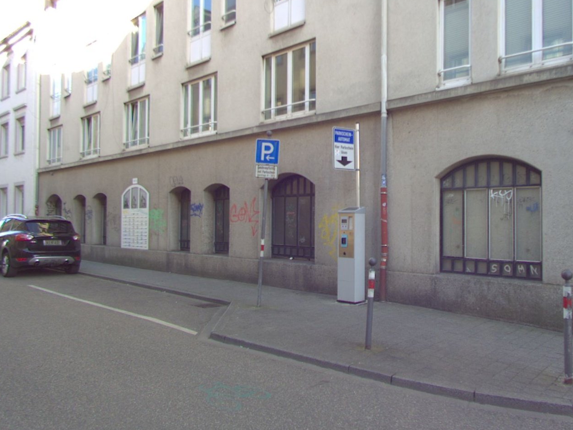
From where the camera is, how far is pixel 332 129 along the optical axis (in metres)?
9.07

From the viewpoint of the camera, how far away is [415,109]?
776cm

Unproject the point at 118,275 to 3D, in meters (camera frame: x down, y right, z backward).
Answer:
(1.64, -4.62, -13.21)

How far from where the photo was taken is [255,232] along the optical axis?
10.7m

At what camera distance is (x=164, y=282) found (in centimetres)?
1169

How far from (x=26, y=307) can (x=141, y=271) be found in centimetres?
557

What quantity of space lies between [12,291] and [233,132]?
232 inches

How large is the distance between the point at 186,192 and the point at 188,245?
1510mm

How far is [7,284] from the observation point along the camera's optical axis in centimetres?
1168

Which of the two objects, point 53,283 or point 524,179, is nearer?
point 524,179

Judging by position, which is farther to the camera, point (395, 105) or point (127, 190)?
point (127, 190)

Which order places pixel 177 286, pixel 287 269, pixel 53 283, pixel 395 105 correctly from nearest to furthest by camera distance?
pixel 395 105 < pixel 287 269 < pixel 177 286 < pixel 53 283

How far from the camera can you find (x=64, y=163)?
61.9 ft

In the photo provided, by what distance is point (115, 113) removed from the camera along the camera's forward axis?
624 inches

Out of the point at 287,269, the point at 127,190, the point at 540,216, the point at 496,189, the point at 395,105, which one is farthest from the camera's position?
the point at 127,190

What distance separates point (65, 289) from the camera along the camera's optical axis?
1100 centimetres

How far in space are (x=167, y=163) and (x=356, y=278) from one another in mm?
7682

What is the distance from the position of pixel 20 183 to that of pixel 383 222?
65.3 feet

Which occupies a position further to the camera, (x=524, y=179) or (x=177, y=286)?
(x=177, y=286)

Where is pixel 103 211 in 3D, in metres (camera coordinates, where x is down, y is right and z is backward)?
(-0.14, -6.60, -17.31)

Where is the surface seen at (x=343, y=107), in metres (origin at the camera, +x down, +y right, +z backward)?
(-2.02, 1.12, -8.69)

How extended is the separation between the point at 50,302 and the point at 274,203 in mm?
4903

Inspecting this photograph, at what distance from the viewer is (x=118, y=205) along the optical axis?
15.5 meters
